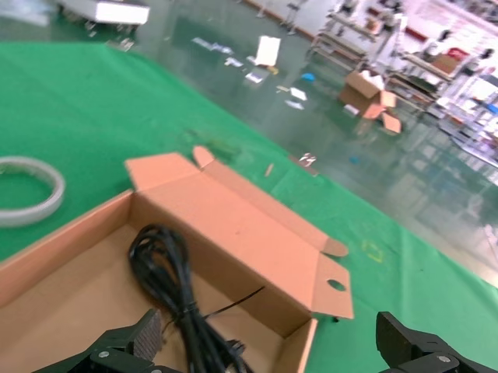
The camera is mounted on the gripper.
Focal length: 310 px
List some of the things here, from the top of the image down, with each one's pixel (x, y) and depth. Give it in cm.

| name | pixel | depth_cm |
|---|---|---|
| red object | [457, 54] | 551.9 |
| brown cardboard box | [445, 63] | 555.9 |
| blue object | [309, 77] | 472.8 |
| brown cardboard box | [370, 102] | 400.0 |
| white tape roll | [41, 170] | 35.9 |
| black power cable | [158, 256] | 33.7 |
| open cardboard box | [76, 284] | 28.9 |

